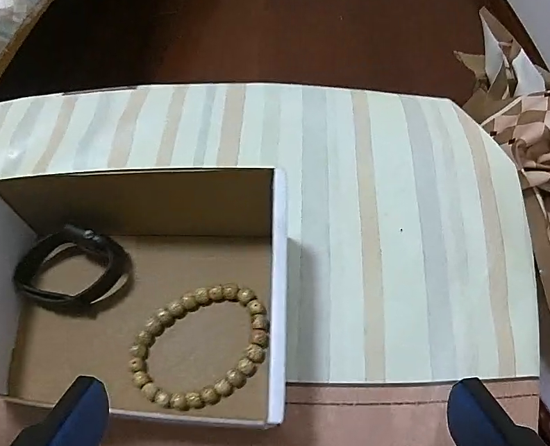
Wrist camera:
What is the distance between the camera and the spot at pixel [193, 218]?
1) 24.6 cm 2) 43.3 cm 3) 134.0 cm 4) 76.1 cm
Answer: 1) 24.6 cm
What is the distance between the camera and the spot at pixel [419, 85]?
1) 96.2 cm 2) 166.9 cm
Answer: 1) 96.2 cm
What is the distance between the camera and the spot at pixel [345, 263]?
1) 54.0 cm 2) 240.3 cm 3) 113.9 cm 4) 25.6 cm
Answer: 4) 25.6 cm
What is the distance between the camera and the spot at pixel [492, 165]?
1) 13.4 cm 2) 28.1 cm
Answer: 2) 28.1 cm
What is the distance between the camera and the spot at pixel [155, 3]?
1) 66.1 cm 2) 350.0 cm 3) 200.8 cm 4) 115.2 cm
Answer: 4) 115.2 cm
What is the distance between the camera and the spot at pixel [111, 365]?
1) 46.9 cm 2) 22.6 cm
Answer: 2) 22.6 cm
